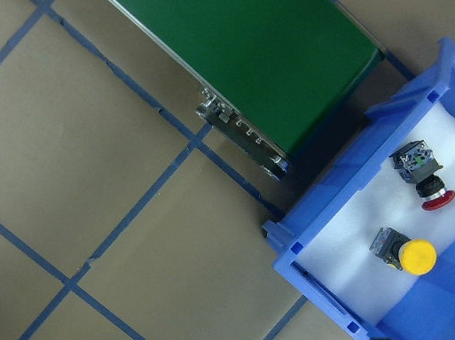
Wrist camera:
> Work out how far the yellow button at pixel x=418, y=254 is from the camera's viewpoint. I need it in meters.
0.432 meters
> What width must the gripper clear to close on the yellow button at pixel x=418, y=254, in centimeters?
3.8 centimeters
